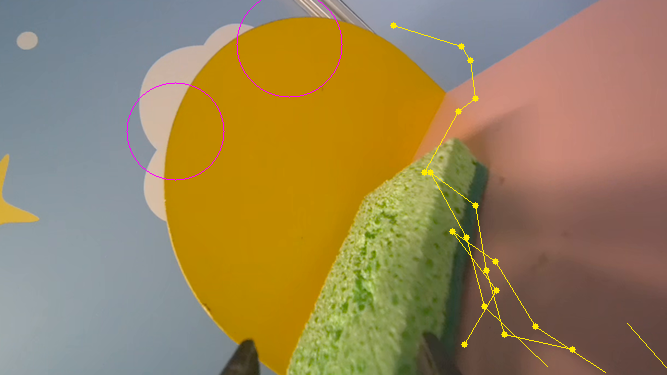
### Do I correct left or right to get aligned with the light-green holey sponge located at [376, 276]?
That's right.

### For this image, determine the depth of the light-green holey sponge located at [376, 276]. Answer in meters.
It's about 0.132 m away.

